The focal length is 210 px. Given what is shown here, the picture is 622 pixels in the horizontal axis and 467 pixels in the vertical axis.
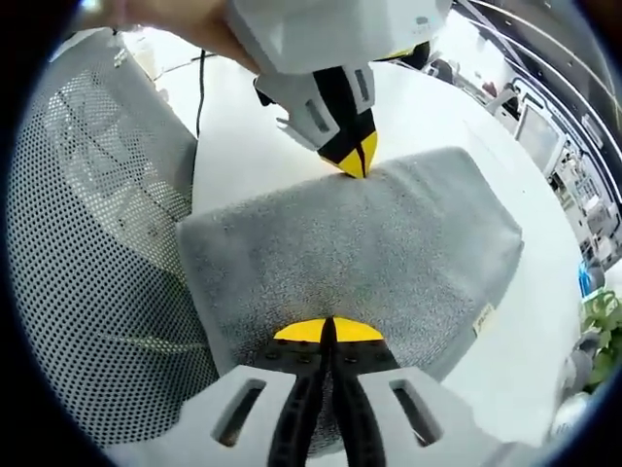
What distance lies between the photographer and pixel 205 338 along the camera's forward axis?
0.333 ft

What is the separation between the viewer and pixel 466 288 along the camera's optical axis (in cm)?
14.0

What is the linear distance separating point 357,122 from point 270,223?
10.0 cm

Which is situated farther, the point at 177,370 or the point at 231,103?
the point at 231,103

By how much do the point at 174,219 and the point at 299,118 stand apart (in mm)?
121

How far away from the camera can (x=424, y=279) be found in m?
0.139

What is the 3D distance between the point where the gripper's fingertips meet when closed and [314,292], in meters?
0.022

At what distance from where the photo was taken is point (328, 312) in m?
0.119

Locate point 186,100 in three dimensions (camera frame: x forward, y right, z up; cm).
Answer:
(24.1, -22.8, 21.3)

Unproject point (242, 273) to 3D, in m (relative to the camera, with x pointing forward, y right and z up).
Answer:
(0.121, -0.050, -0.030)

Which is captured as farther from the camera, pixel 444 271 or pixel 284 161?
pixel 284 161

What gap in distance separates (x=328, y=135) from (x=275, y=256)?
0.291 feet

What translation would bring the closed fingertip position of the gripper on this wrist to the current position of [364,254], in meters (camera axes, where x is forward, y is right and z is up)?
(0.015, 0.020, 0.036)

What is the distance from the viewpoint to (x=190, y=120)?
8.28 inches

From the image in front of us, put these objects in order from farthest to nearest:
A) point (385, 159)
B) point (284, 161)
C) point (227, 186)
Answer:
point (385, 159) → point (284, 161) → point (227, 186)

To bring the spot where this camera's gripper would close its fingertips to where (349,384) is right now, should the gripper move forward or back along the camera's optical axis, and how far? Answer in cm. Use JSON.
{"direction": "back", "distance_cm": 7.2}

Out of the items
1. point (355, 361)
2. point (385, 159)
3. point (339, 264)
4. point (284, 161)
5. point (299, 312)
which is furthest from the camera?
point (385, 159)

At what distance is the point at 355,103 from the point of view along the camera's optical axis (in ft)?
0.420

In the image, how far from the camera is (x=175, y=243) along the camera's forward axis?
0.122 meters

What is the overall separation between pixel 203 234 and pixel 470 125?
24.47 inches

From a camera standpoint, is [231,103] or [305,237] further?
[231,103]

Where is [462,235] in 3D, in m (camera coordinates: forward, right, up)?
(0.169, 0.139, -0.009)

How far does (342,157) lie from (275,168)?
64 millimetres

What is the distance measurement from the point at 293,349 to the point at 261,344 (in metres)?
0.039

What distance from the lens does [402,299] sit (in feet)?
0.423

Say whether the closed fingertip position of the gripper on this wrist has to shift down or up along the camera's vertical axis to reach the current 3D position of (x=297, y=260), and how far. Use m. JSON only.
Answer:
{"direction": "up", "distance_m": 0.034}

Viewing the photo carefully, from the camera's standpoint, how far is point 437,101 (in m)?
0.420
